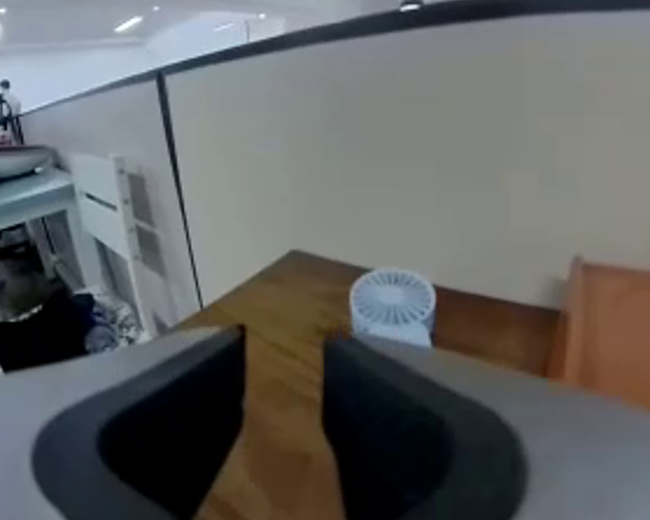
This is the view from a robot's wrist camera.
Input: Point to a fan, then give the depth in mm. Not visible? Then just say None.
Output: (397,306), 292 mm
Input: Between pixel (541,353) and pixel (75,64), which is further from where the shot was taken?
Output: Pixel (75,64)
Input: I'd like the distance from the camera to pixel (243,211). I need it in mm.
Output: 514 mm
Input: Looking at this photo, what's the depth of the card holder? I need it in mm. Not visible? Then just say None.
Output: None
